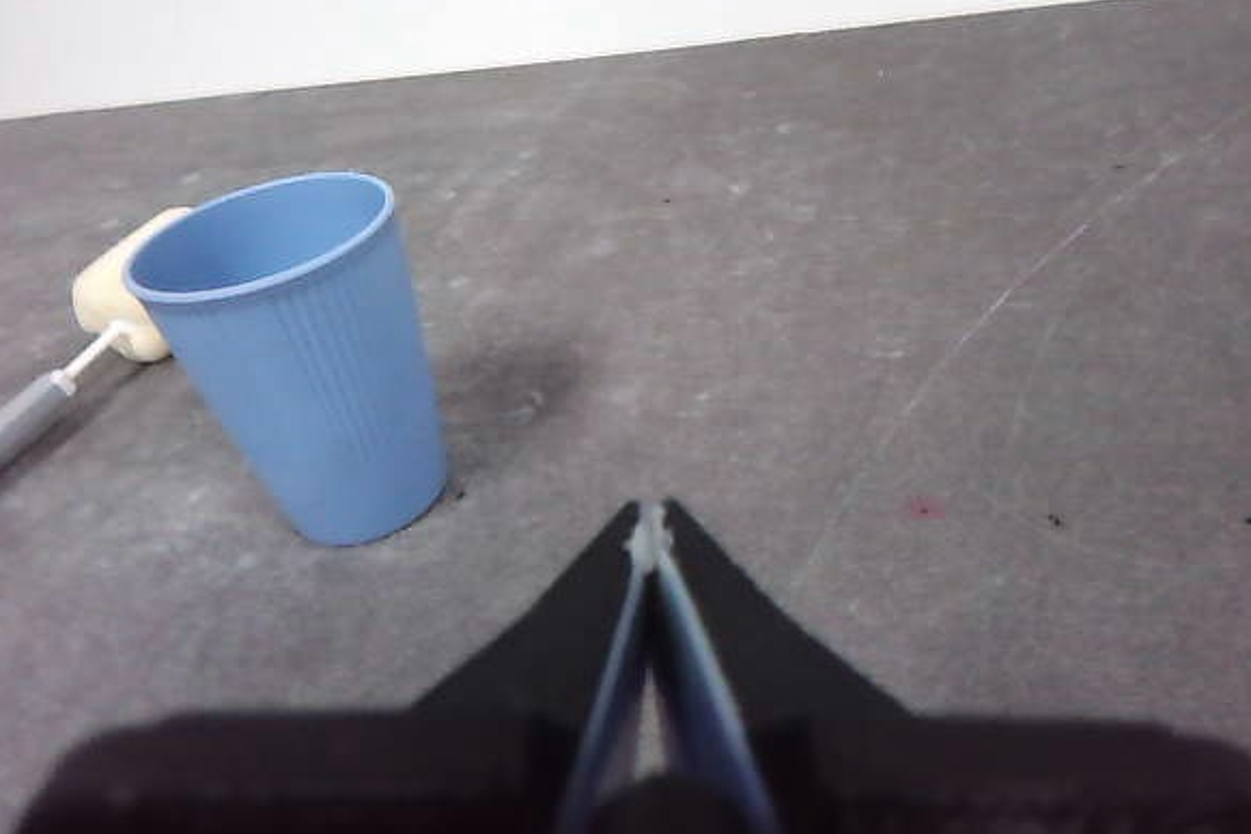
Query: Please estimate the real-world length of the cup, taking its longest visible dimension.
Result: 12.2 centimeters
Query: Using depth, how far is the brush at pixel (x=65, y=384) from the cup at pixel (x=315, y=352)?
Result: 21.1 centimeters
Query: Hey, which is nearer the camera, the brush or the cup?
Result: the cup
